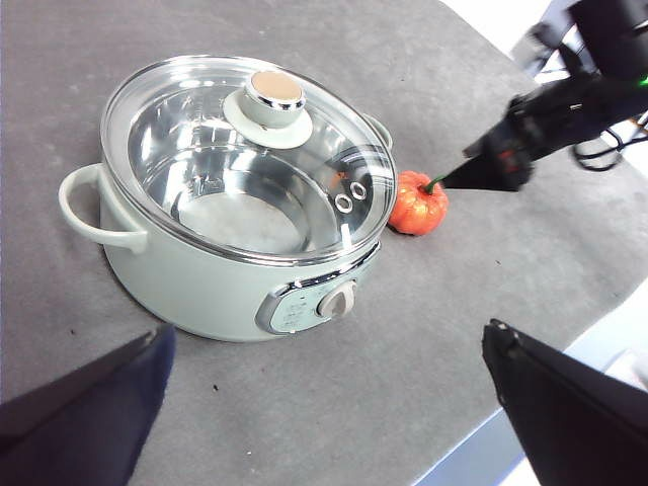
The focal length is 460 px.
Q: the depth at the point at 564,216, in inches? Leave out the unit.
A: 28.1
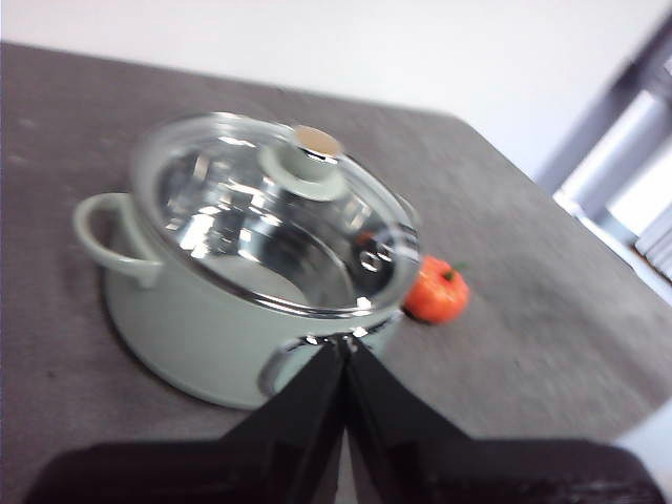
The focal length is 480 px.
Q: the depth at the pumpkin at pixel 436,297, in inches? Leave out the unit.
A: 21.3
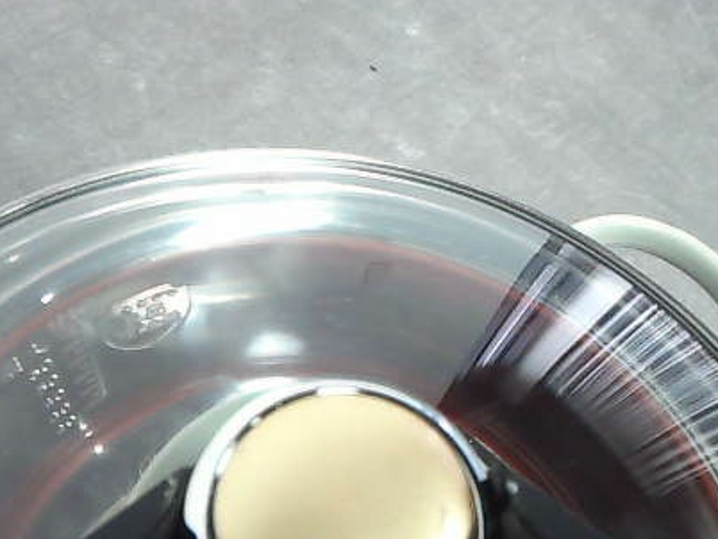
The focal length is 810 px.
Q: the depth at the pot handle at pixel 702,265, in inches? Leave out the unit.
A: 9.8
